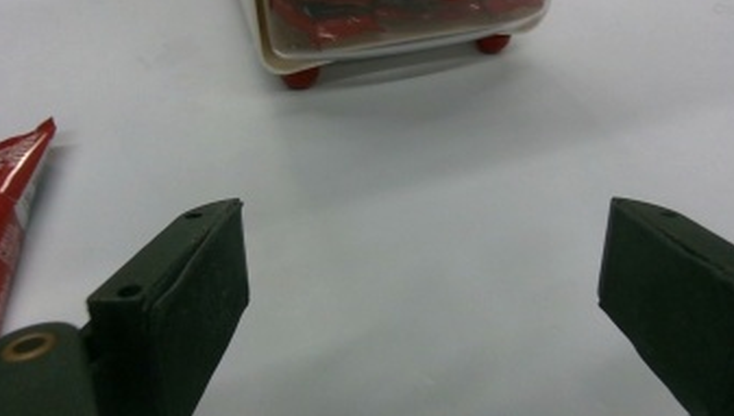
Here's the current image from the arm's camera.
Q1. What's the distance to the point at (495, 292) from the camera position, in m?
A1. About 0.138 m from the camera.

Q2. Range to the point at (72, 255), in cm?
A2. That's 14.6 cm.

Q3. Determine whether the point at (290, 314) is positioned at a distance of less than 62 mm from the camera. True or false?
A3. False

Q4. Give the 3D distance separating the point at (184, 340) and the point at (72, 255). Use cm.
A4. About 9.7 cm apart.

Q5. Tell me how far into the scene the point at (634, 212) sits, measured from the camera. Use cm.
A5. It's about 8.6 cm away.

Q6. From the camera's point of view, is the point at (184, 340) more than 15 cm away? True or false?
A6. False

